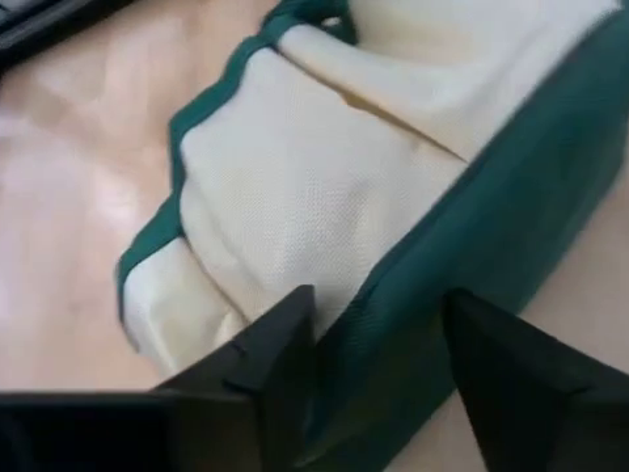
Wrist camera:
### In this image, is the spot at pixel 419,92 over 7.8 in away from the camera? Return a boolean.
false

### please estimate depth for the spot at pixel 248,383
2.5 in

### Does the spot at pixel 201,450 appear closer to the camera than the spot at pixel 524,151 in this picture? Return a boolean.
true

